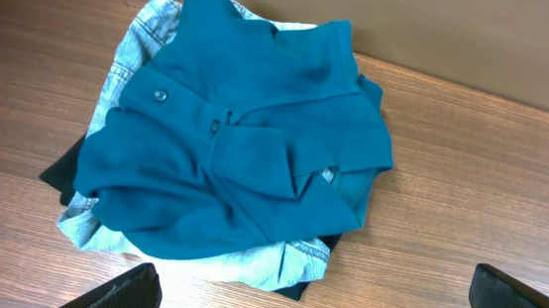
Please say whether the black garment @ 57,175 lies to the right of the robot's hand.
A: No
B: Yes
A: No
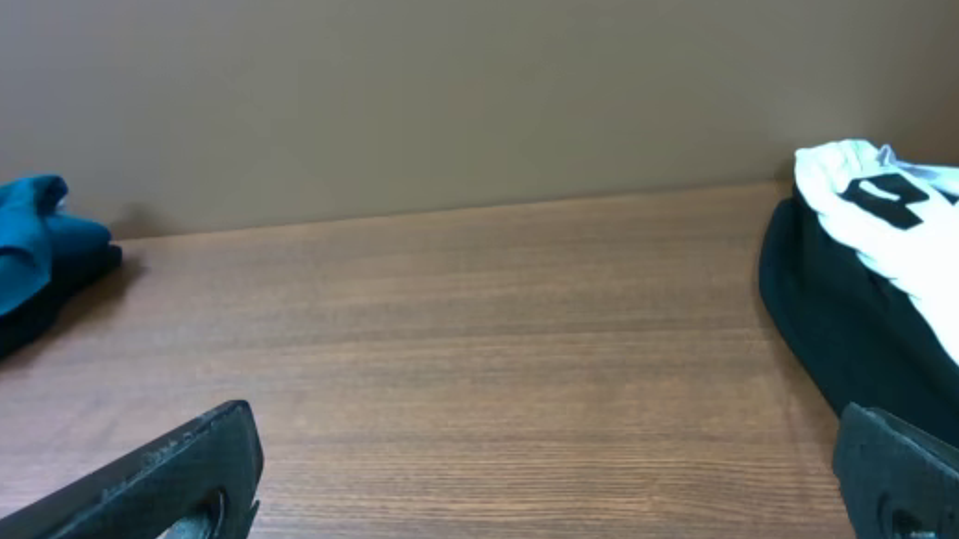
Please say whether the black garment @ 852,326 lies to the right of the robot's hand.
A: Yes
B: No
A: Yes
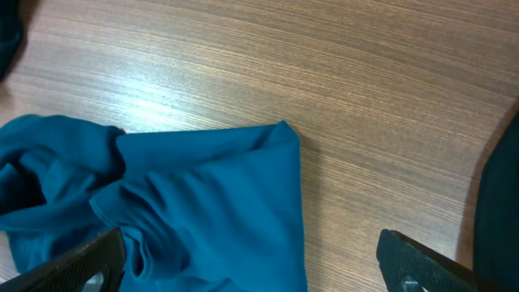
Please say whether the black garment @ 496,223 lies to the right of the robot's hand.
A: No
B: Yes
B: Yes
